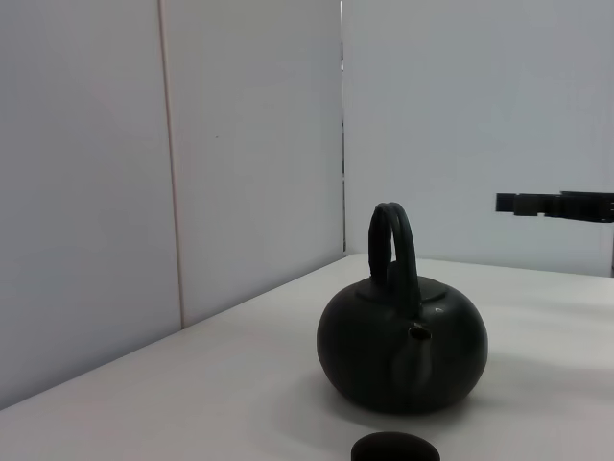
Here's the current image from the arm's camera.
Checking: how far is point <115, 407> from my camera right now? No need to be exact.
Approximately 46 centimetres
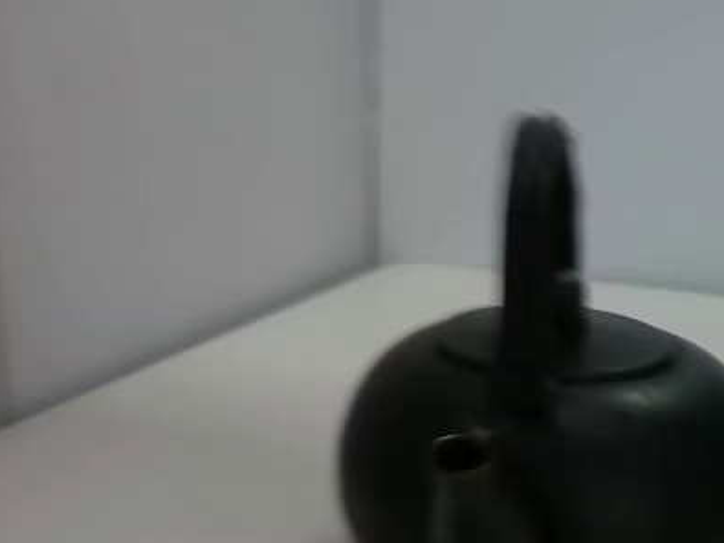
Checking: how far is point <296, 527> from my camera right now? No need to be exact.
Approximately 41 centimetres
